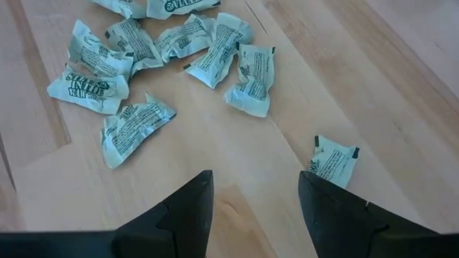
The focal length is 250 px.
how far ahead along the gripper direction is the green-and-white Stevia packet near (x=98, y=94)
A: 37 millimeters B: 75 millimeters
B
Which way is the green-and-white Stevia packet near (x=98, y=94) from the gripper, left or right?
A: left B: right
A
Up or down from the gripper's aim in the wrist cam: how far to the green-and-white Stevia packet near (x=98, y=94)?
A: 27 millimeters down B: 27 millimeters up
B
